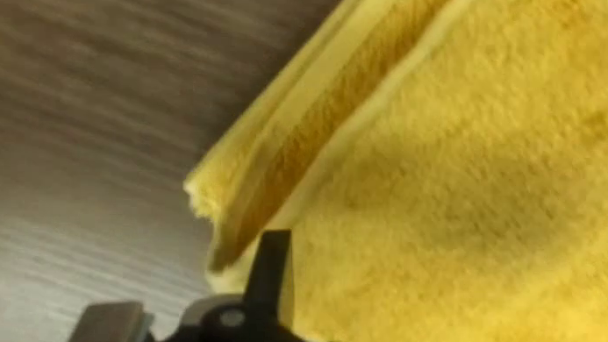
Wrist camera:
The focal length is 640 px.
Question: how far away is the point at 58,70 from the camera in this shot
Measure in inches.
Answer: about 8 in

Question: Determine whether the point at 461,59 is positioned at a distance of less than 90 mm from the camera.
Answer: no

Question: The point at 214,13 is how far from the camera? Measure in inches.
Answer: about 7 in

